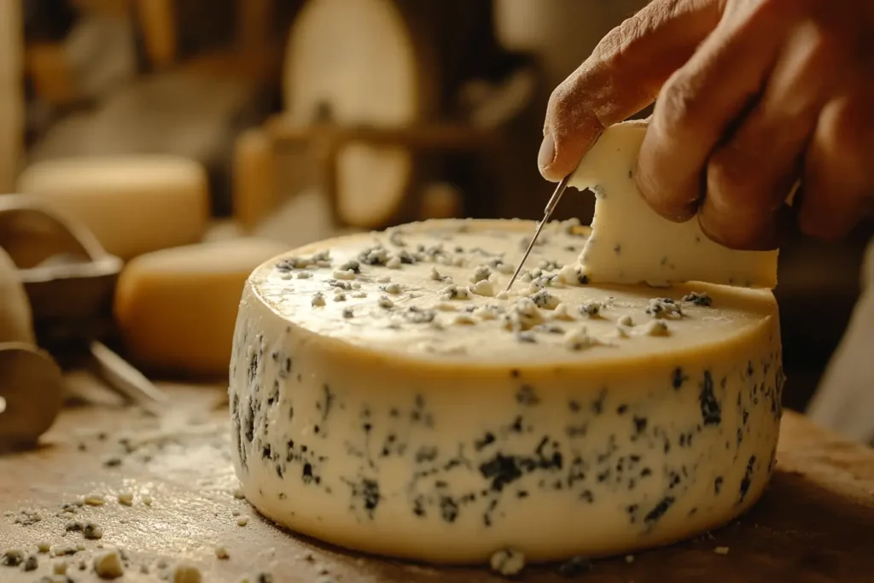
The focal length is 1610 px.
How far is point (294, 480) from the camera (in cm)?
64.5
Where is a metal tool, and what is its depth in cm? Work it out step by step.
Location: (541, 224)
Endpoints: (507, 290), (568, 174)
Span in pixels = sqrt((568 - 507)^2 + (290 - 174)^2) = 131 px
Real span: about 5.6 cm
Distance = focal length * real span / span in pixels = 1610 * 5.6 / 131 = 68.8 cm
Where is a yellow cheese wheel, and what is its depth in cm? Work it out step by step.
Location: (126, 198)
Endpoints: (19, 181), (209, 212)
Span in pixels = sqrt((209 - 19)^2 + (212 - 181)^2) = 193 px
Real span: about 14.1 cm
Distance = focal length * real span / span in pixels = 1610 * 14.1 / 193 = 117.6 cm
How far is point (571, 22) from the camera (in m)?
1.149
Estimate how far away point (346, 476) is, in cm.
62.8
